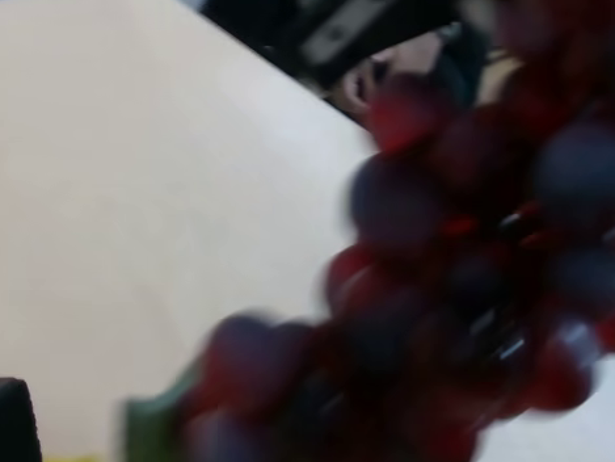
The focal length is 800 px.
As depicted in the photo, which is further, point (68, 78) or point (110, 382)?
point (68, 78)

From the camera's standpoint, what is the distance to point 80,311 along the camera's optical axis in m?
0.410

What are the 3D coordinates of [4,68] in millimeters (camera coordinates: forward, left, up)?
(550, 201, 108)

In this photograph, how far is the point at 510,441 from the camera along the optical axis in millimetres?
518

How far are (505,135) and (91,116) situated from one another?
446mm

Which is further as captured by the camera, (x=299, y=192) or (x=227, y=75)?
(x=227, y=75)

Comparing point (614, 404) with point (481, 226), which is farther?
point (614, 404)

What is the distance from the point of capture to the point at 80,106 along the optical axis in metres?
0.562

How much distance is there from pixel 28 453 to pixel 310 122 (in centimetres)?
64.7

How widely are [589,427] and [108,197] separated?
0.379m

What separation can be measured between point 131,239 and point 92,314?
7.4 cm

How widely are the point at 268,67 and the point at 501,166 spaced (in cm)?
66.4

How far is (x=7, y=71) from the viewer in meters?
0.549

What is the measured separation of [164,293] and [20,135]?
140 mm

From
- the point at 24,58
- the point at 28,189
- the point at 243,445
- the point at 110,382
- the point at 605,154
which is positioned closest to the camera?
the point at 605,154

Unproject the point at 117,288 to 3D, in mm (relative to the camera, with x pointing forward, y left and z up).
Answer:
(438, 102, -31)

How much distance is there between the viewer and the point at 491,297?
0.529ft

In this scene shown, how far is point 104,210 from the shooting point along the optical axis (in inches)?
19.06

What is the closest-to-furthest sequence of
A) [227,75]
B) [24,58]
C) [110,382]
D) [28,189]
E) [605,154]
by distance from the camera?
[605,154]
[110,382]
[28,189]
[24,58]
[227,75]

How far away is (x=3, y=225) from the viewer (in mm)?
431

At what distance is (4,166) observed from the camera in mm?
470

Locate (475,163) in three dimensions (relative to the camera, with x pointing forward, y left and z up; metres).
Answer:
(0.160, -0.034, 0.014)

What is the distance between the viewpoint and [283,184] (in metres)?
0.628
